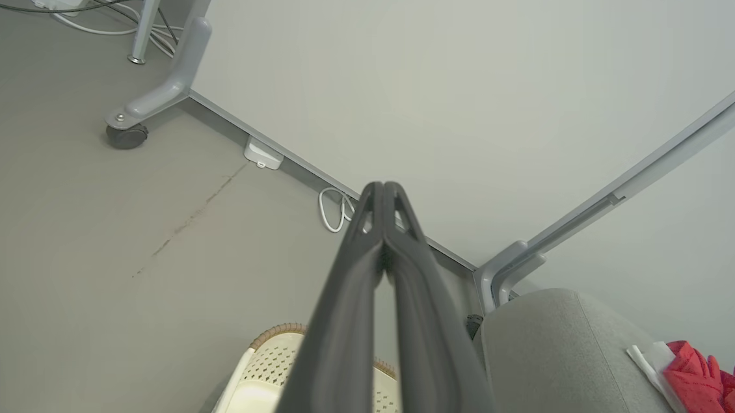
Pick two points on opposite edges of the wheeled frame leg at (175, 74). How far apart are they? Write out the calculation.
Actual size ≈ 28.4 cm
Endpoints: (113, 144), (209, 36)
Size in the image = √((209 − 113)² + (144 − 36)²) = 144 px
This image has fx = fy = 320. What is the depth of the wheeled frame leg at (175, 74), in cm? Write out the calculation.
Distance from the camera = focal length × actual size / size in the image = 320 × 28.4 / 144 = 63.1 cm
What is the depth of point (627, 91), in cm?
65.2
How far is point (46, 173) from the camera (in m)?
0.49
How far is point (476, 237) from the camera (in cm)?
89.3
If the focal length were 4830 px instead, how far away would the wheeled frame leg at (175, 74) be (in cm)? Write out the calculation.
Distance from the camera = focal length × actual size / size in the image = 4830 × 28.4 / 144 = 952.6 cm
